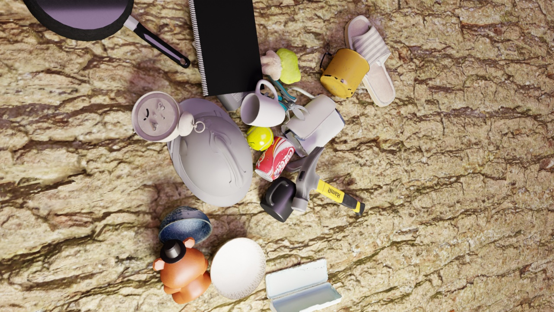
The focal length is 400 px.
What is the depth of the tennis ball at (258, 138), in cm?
96.0
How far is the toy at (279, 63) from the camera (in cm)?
98.5
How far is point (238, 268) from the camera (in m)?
0.917
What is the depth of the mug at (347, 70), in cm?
105.6
